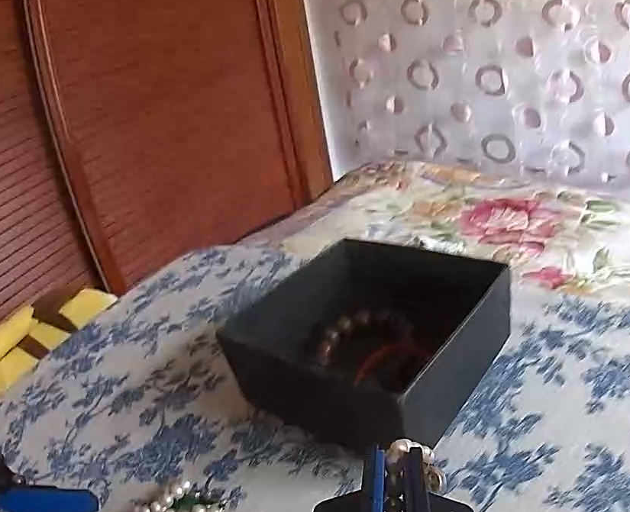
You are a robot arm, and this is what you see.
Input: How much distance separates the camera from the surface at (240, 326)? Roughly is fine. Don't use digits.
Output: twenty-eight centimetres
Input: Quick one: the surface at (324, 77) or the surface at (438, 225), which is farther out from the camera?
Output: the surface at (324, 77)
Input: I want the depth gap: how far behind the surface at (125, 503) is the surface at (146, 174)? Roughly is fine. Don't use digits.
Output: eighty-three centimetres
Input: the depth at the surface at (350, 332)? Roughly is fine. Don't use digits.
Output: thirty-two centimetres
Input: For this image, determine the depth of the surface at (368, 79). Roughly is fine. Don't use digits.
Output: two hundred twenty-two centimetres
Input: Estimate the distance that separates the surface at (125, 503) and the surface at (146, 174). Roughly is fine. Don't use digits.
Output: ninety-four centimetres
